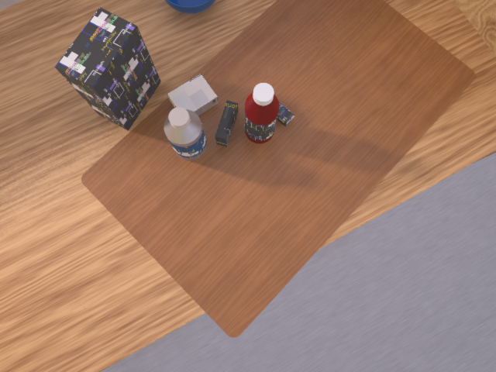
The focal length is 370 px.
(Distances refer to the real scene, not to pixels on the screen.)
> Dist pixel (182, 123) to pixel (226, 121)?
Roughly 11 centimeters.
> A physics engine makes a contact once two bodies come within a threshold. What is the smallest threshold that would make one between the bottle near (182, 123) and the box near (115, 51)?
Roughly 8 centimeters.
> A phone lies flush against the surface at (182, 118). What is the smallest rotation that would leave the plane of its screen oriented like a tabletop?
Roughly 1 deg.
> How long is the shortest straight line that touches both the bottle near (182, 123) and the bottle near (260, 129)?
Roughly 7 centimeters.
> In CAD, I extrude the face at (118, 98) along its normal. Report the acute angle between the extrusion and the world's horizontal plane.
Roughly 0 deg.
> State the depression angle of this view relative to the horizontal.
Roughly 77 deg.
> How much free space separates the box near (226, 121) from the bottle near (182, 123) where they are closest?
Roughly 2 centimeters.
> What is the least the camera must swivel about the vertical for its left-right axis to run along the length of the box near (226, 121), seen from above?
Roughly 74 deg.
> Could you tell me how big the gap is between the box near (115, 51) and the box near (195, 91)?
Roughly 3 centimeters.
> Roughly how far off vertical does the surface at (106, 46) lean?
Roughly 90 deg.
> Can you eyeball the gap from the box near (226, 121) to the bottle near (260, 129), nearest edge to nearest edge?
Roughly 2 centimeters.
